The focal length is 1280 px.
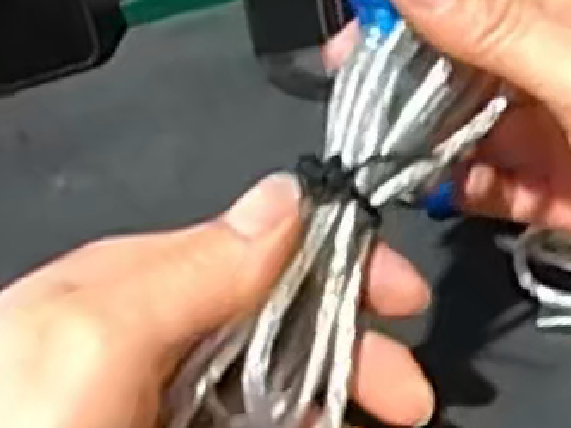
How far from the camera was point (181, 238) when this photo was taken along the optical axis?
0.280 m

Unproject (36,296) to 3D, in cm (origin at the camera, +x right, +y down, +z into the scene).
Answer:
(-5.1, 1.7, 26.8)

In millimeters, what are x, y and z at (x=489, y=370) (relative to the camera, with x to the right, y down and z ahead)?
(60, 46, 373)

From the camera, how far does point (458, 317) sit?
0.395 meters

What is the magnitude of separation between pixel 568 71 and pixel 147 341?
0.376ft

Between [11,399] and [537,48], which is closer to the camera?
[11,399]

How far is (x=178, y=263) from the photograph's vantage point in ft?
0.896

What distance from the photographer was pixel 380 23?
313 mm

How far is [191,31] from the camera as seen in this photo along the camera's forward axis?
1.883 feet

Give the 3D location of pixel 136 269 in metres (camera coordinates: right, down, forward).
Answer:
(-0.031, 0.012, 0.273)

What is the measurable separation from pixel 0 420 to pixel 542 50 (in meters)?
0.144

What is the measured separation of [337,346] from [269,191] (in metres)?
0.039

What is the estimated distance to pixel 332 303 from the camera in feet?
0.977

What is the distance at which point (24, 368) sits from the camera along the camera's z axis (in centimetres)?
25.2

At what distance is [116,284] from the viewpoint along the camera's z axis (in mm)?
269

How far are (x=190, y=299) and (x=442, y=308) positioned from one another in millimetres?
153

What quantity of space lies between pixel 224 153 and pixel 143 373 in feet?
0.836

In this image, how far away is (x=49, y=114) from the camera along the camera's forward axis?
53.7cm

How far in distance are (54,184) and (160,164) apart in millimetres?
41
